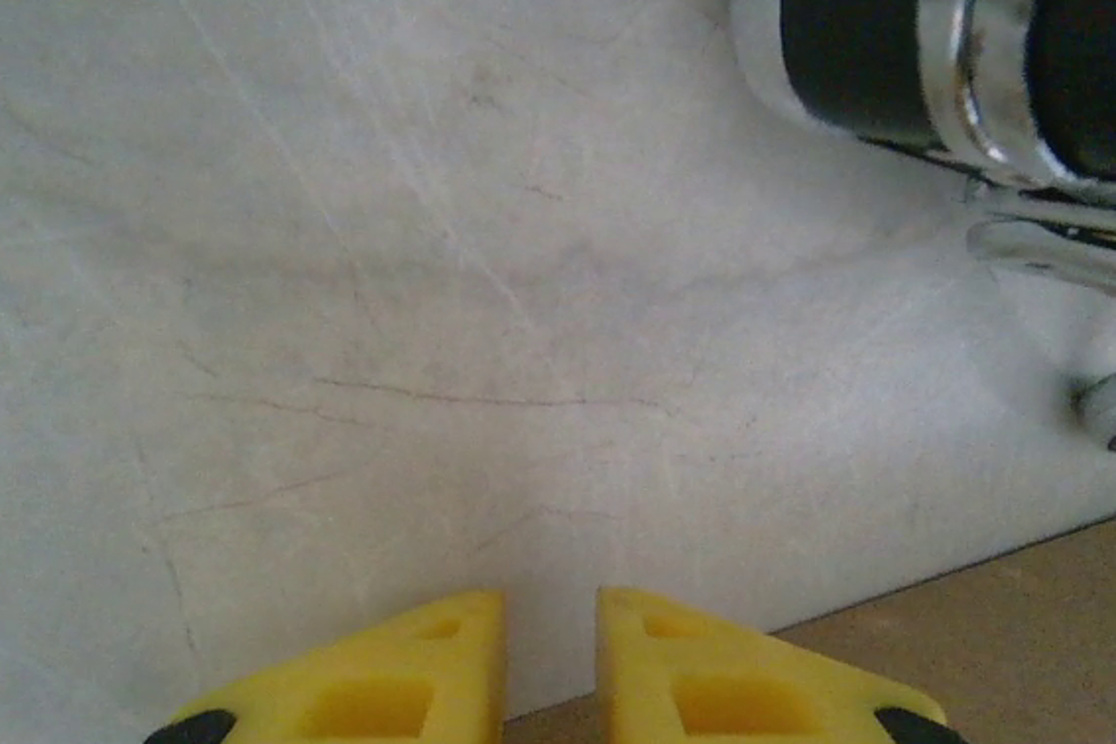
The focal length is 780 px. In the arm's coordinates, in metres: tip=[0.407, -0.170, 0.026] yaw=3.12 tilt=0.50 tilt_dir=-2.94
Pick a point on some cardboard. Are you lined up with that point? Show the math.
Cardboard: pixel (1030, 630)
Spot straight below the gripper: (527, 599)
Offset right in the image ≈ 0.087 m
Offset up in the image ≈ -0.027 m
Image right, in the arm's axes = (cos(yaw), sin(yaw)) = (cos(3.12), sin(3.12)) = (-1.000, 0.022)
Image up, in the arm's axes = (-sin(yaw), cos(yaw)) = (-0.022, -1.000)
Move = offset right × image right + offset up × image up = 0.087 × (-1.000, 0.022) + (-0.027) × (-0.022, -1.000) = (-0.086, 0.029) m
Goal = tip + move = (0.407, -0.170) + (-0.086, 0.029) = (0.321, -0.141) m
Length of the move = √((-0.086)² + 0.029²) = 0.091 m
Lined up (within 0.02 m)? 0.091 ≥ 0.02, so no
